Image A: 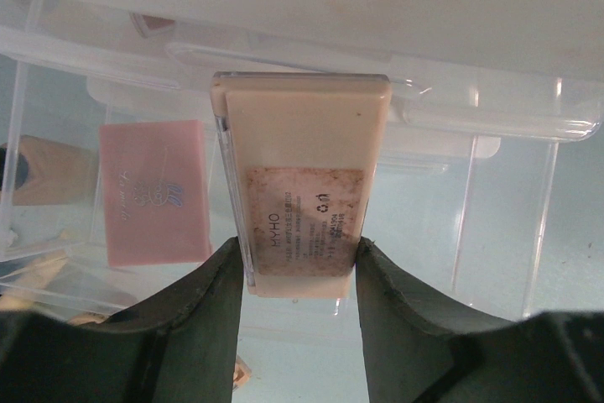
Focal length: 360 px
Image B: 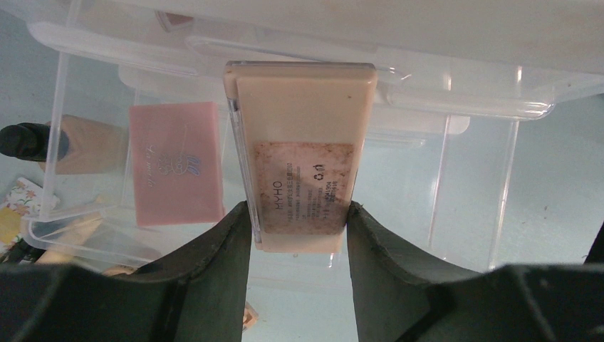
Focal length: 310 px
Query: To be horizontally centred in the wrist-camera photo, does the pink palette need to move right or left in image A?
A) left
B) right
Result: B) right
